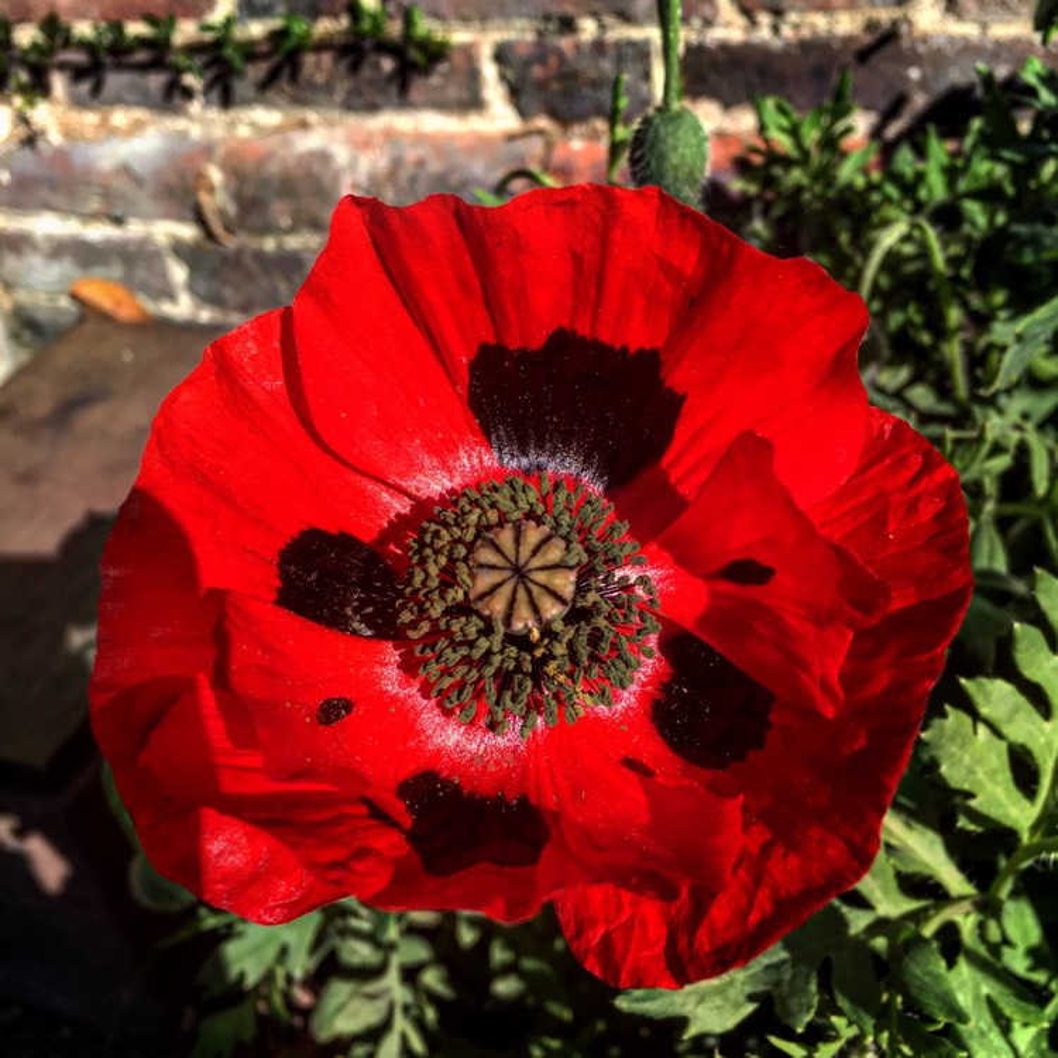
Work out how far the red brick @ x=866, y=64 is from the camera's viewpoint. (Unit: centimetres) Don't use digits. Eighty-five centimetres
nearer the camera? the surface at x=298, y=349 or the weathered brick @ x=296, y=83 The surface at x=298, y=349
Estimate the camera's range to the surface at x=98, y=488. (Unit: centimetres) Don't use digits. Ninety-five centimetres
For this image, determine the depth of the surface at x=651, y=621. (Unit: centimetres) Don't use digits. Fifty-nine centimetres
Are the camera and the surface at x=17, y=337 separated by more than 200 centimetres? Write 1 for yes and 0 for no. 0
